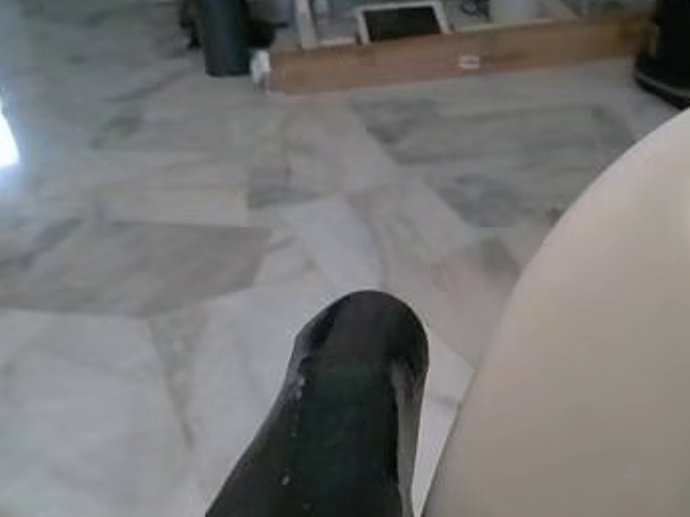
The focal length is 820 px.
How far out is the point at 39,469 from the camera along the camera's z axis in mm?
1044

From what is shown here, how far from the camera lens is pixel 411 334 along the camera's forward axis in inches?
4.12

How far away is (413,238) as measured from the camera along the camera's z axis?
1.448 meters

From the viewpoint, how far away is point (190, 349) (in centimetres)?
123.2
